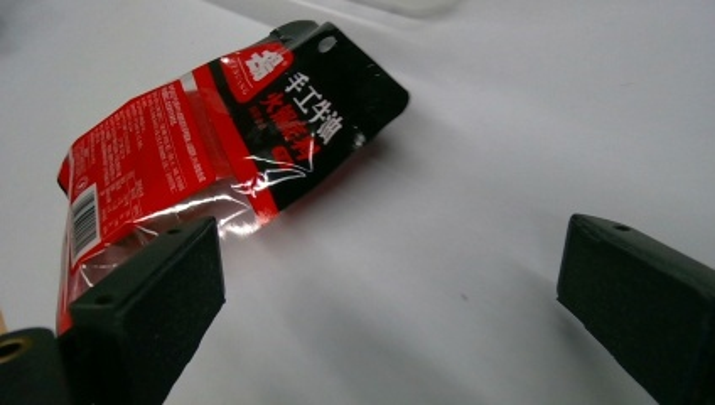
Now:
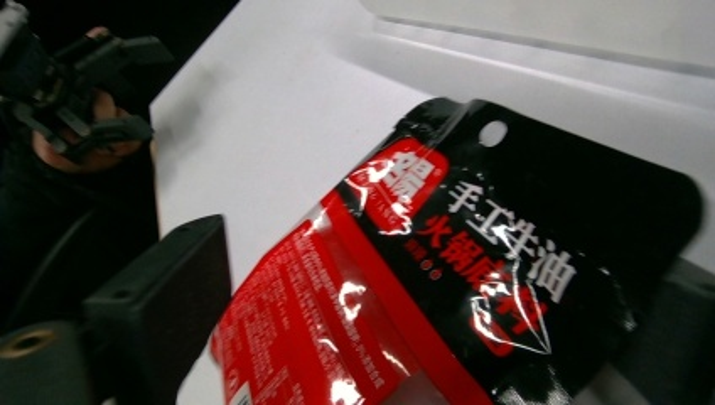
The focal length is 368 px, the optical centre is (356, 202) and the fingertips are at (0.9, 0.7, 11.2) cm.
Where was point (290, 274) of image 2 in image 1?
[152, 113]
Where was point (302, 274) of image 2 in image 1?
[162, 113]
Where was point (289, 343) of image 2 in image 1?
[139, 156]
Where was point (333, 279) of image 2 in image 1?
[186, 119]
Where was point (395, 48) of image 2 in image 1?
out of view
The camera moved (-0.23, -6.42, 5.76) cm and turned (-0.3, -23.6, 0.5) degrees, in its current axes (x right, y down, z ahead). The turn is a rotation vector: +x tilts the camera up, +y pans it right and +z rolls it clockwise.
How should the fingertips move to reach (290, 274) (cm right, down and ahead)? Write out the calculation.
Match in image 1: (152, 113)
Lens distortion: small
With the camera's turn undone = (152, 113) rotated by (0.3, 23.6, -0.5) degrees = (320, 123)
Shift in y = 123 - 274 = -151 px
Pixels from centre = 123 - 202 = -79 px
Depth = (focal length * move down - pixels from centre * move ahead) / shift = (368 * (-6.42) - (-79) * 5.76) / (-151) = (-2362.56 - (-455.04)) / (-151) = -1907.52 / (-151) = 12.6 cm
Right of the camera = (x - centre x) * depth / focal length = (290 - 356) * 12.6 / 368 = -2.3 cm
Down from the camera = (y - centre y) * depth / focal length = (274 - 202) * 12.6 / 368 = 2.5 cm
Offset = (right, down, depth) - fingertips = (-2.3, 2.5, 12.6) - (0.9, 0.7, 11.2) = (-3.2, 1.8, 1.4) cm
If I closed now, would that point be between the fingertips? no
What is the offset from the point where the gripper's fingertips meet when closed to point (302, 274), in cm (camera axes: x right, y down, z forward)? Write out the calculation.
Match in image 1: (162, 113)
Lens distortion: small
With the camera's turn undone = (162, 113) rotated by (0.3, 23.6, -0.5) degrees = (328, 122)
Shift in y = 122 - 274 = -152 px
Pixels from centre = 122 - 202 = -80 px
Depth = (focal length * move down - pixels from centre * move ahead) / shift = (368 * (-6.42) - (-80) * 5.76) / (-152) = (-2362.56 - (-460.8)) / (-152) = -1901.76 / (-152) = 12.5 cm
Right of the camera = (x - centre x) * depth / focal length = (302 - 356) * 12.5 / 368 = -1.8 cm
Down from the camera = (y - centre y) * depth / focal length = (274 - 202) * 12.5 / 368 = 2.4 cm
Offset = (right, down, depth) - fingertips = (-1.8, 2.4, 12.5) - (0.9, 0.7, 11.2) = (-2.7, 1.7, 1.3) cm
If I closed now, would that point be between the fingertips? no
